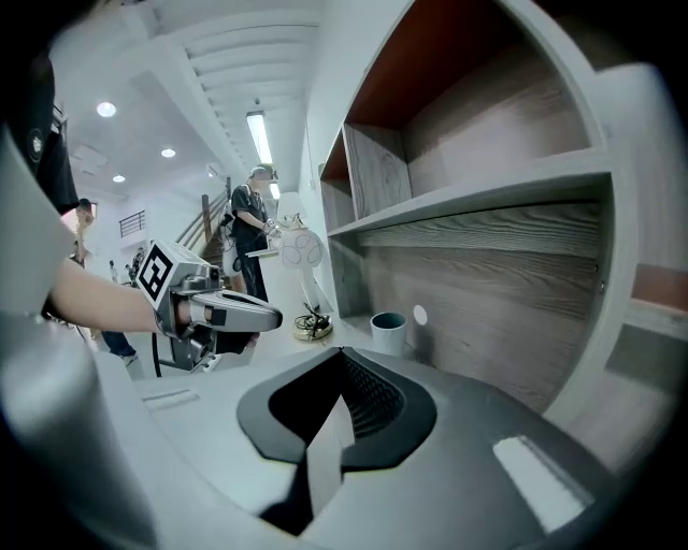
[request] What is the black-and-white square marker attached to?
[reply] It is on the grey device at the end of the arm on the left.
[request] Distance of the person @ (252, 232) from the lens? Measure in cm. No need to be exact.
[reply] 135 centimeters
[request] From the camera's point of view, which is nearer: the spot at pixel (416, 349) or the spot at pixel (478, 198)?
[reply] The spot at pixel (478, 198)
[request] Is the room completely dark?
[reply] No, the room is brightly lit by ceiling lights.
[request] camera to the spot at pixel (285, 176) distance pls
Measure in cm. No need to be exact.
[reply] 333 centimeters
[request] Kindly provide the distance between the person @ (252, 232) and the spot at pixel (478, 198). Measure in cm. No need to be exact.
[reply] 161 centimeters
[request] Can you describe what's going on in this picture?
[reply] A fisheye view shows a bright white room with several people in it, one of them in dark clothes standing further back. An arm on the left has a grey device with a black-and-white square marker. On the right is a wood-grain shelf unit, and a grey gripper with black parts fills the foreground.
